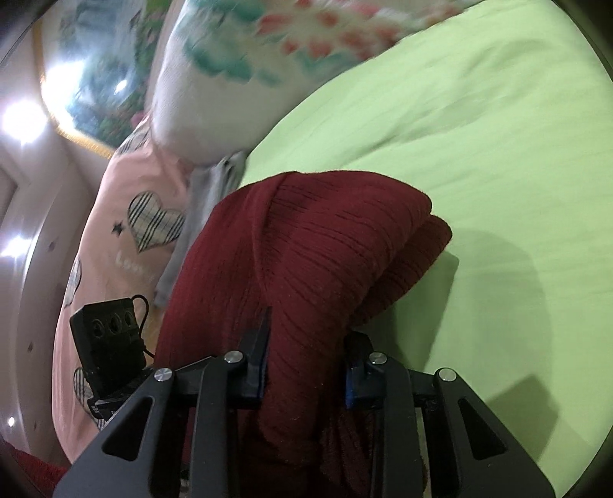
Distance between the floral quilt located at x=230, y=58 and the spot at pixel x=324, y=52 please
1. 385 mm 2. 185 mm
2
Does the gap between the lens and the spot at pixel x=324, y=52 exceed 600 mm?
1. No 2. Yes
1
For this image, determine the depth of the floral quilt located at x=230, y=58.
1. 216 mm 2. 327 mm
2
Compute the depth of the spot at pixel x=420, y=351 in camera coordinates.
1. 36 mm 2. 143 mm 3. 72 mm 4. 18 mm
2
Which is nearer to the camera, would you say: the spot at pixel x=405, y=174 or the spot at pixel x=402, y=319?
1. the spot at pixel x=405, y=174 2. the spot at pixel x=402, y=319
2
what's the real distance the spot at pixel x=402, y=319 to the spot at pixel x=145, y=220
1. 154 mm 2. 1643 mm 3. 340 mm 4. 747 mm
4
